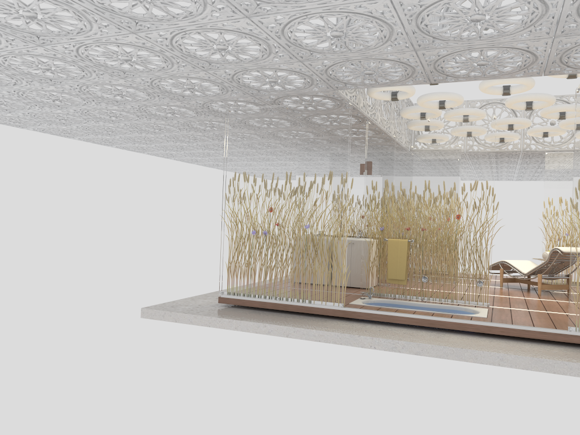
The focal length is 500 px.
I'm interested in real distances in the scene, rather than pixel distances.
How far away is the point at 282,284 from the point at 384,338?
169 cm

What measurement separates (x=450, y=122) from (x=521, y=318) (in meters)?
2.81

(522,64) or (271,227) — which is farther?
(271,227)

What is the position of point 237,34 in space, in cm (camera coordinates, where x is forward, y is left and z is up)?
(468, 49, 171)

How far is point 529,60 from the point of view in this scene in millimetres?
5123

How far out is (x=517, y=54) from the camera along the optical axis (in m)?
4.95

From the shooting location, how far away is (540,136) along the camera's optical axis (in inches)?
409

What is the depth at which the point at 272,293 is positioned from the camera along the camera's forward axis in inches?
264

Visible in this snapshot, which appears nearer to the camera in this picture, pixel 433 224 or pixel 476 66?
pixel 476 66

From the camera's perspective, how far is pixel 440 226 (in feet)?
23.2

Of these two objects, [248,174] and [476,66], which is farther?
[248,174]

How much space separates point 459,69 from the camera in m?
5.50

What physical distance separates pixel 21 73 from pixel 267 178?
3.35 m

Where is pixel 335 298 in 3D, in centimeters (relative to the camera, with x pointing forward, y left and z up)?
(637, -57, -103)

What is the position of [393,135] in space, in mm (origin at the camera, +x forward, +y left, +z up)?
(7368, -1525, 1209)

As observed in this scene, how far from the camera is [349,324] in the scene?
614cm

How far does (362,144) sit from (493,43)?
421cm

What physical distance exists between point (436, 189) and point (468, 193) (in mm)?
436

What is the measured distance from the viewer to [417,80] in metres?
5.95

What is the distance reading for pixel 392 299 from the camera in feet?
23.3

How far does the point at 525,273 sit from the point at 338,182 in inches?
170

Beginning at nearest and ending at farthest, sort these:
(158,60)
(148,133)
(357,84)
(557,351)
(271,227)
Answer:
(557,351) < (158,60) < (357,84) < (271,227) < (148,133)

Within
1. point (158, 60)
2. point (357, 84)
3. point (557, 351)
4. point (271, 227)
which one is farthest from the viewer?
point (271, 227)
